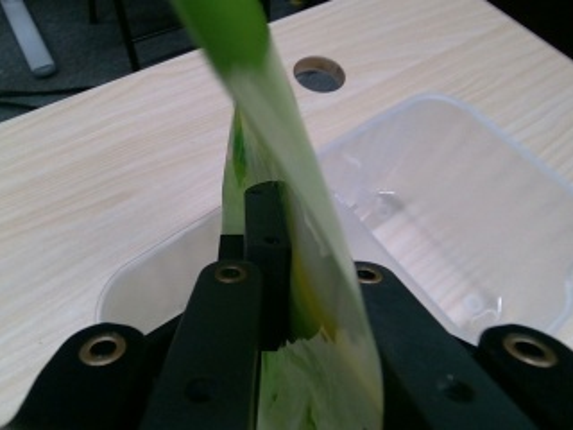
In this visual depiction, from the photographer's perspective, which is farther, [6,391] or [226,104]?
[226,104]

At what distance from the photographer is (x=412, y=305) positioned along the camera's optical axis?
2.79 inches

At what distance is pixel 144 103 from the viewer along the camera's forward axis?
0.324 m

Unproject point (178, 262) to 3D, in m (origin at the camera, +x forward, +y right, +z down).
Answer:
(0.185, -0.053, 0.023)

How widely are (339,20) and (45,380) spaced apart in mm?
434

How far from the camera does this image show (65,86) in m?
1.116

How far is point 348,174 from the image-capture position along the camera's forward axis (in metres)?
0.252

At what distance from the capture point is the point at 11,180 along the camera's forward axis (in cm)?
27.1

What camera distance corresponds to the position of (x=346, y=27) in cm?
40.7

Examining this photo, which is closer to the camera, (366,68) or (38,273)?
(38,273)

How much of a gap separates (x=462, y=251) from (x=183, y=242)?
0.673 ft

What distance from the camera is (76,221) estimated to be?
0.263 meters

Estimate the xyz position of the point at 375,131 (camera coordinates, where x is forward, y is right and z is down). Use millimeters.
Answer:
(231, 51, -48)

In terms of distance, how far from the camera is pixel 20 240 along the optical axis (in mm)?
250

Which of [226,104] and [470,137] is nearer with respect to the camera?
[470,137]

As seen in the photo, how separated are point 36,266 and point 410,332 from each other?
0.852 feet

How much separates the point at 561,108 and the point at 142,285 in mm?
411

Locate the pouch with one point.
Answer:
[292, 180]
